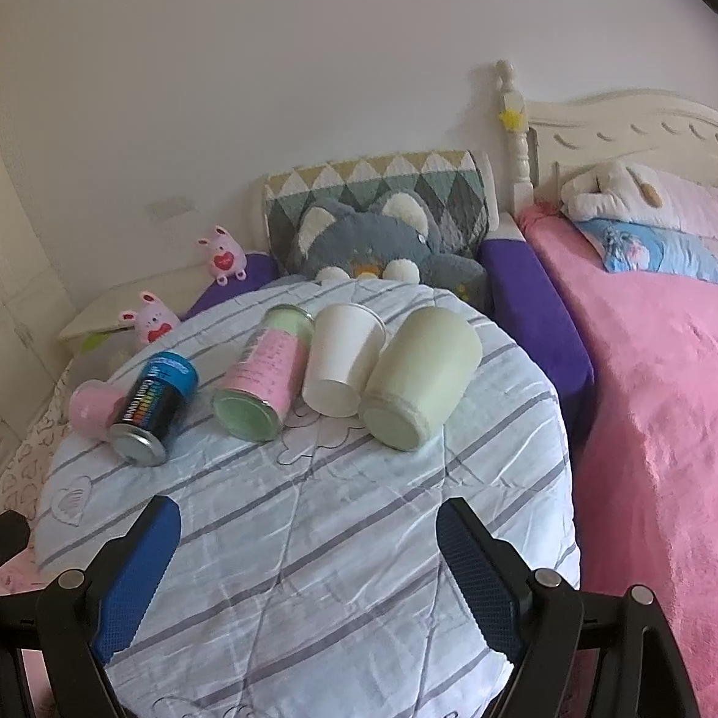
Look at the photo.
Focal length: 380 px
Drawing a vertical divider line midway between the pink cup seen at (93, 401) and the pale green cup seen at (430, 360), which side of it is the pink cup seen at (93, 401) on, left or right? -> Left.
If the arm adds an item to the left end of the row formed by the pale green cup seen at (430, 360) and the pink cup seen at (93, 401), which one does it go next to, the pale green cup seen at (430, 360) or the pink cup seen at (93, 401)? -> The pink cup.
